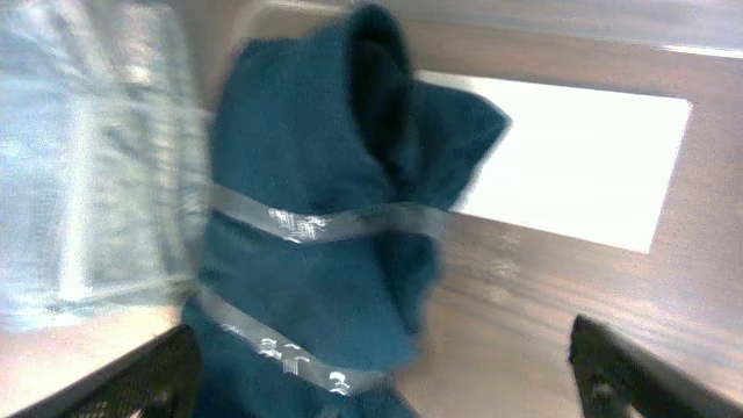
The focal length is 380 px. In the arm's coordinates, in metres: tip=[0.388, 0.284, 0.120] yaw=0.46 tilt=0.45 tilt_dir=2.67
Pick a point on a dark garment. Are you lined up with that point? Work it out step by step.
Dark garment: pixel (344, 137)
Where the gripper would land: (411, 281)
Offset right in the picture ≈ -0.019 m
Offset up in the picture ≈ 0.056 m
Picture right, in the arm's axes = (cos(yaw), sin(yaw)) = (cos(0.46), sin(0.46)) = (0.896, 0.444)
Picture up, in the arm's axes = (-sin(yaw), cos(yaw)) = (-0.444, 0.896)
Move = offset right · picture right + offset up · picture up = -0.019 · (0.896, 0.444) + 0.056 · (-0.444, 0.896) = (-0.042, 0.042) m
Goal = tip + move = (0.388, 0.284) + (-0.042, 0.042) = (0.346, 0.326) m
Distance to move = √((-0.042)² + 0.042²) = 0.059 m
Lined up (within 0.02 m)? 0.059 ≥ 0.02, so no
